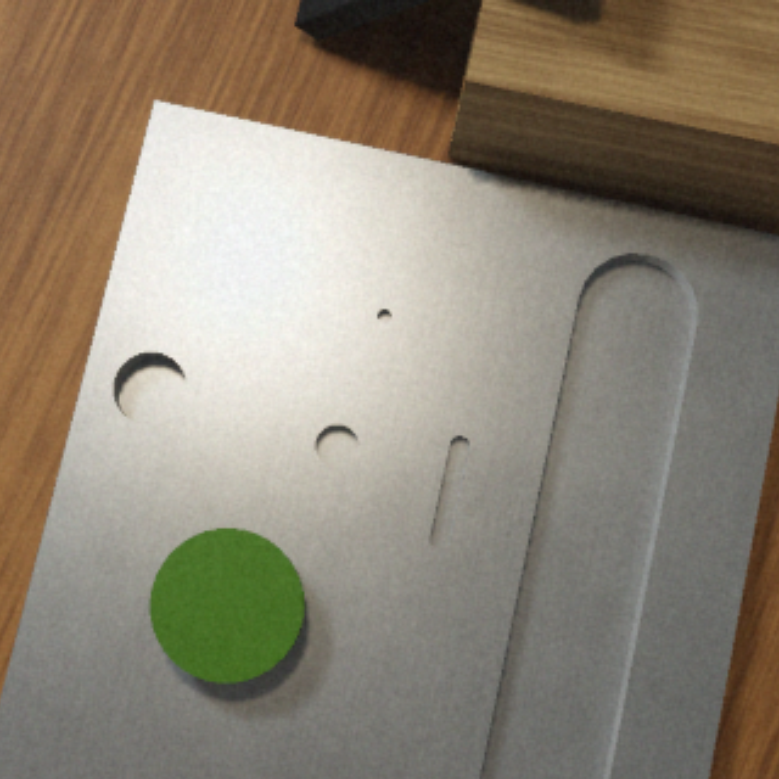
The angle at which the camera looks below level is 79°.
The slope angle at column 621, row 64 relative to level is 0°.
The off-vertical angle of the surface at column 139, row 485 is 90°.
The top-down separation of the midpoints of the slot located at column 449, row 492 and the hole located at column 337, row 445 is 3 centimeters.
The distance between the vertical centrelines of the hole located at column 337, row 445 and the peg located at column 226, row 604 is 5 centimeters.
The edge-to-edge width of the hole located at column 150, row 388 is 2 centimeters.
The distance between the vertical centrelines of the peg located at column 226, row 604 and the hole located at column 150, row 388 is 7 centimeters.
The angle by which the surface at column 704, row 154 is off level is 90°.
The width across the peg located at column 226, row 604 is 4 centimeters.
